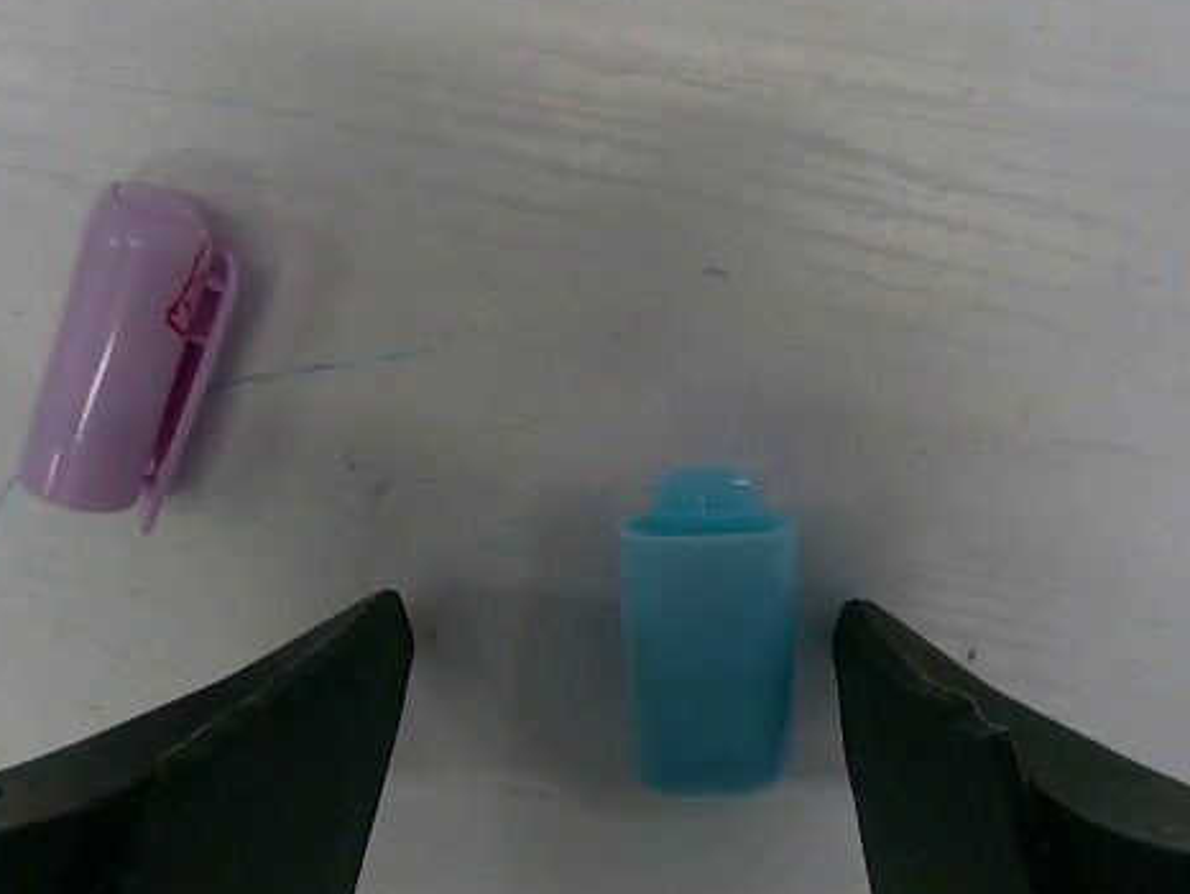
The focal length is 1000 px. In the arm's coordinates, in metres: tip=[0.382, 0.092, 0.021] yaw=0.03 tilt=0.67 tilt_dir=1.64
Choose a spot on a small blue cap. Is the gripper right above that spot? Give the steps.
Small blue cap: pixel (708, 560)
Where the gripper would land: (619, 622)
Error right in the picture: about 0.012 m
Error up in the picture: about 0.015 m
Picture right, in the arm's axes = (cos(yaw), sin(yaw)) = (cos(0.03), sin(0.03)) = (1.000, 0.030)
Picture up, in the arm's axes = (-sin(yaw), cos(yaw)) = (-0.030, 1.000)
Move = error right * picture right + error up * picture up = 0.012 * (1.000, 0.030) + 0.015 * (-0.030, 1.000) = (0.012, 0.015) m
Target = tip + move = (0.382, 0.092) + (0.012, 0.015) = (0.394, 0.107) m
Distance to move = sqrt(0.012^2 + 0.015^2) = 0.019 m
Lined up (within 0.02 m)? 0.019 < 0.02, so yes
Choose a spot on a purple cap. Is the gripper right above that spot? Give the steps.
Purple cap: pixel (154, 289)
Where the gripper would land: (619, 622)
Error right in the picture: about -0.055 m
Error up in the picture: about 0.049 m
Picture right, in the arm's axes = (cos(yaw), sin(yaw)) = (cos(0.03), sin(0.03)) = (1.000, 0.030)
Picture up, in the arm's axes = (-sin(yaw), cos(yaw)) = (-0.030, 1.000)
Move = error right * picture right + error up * picture up = -0.055 * (1.000, 0.030) + 0.049 * (-0.030, 1.000) = (-0.056, 0.047) m
Target = tip + move = (0.382, 0.092) + (-0.056, 0.047) = (0.326, 0.139) m
Distance to move = sqrt((-0.056)^2 + 0.047^2) = 0.073 m
Lined up (within 0.02 m)? 0.073 >= 0.02, so no
